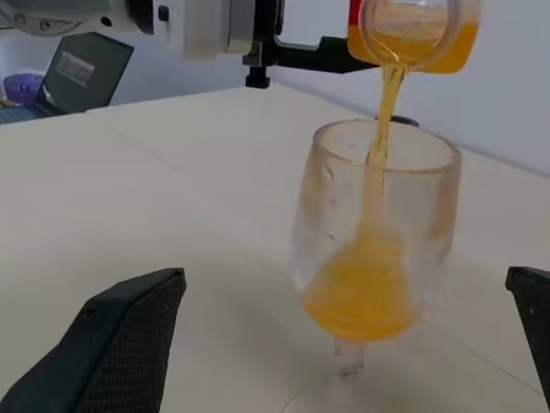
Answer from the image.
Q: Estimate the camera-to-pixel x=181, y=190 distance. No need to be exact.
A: 536 millimetres
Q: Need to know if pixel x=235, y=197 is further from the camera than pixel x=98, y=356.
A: Yes
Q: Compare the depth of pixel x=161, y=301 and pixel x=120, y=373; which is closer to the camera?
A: Pixel x=120, y=373
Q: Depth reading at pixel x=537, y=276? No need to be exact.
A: 91 millimetres
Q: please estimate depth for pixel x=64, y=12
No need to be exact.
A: 231 millimetres
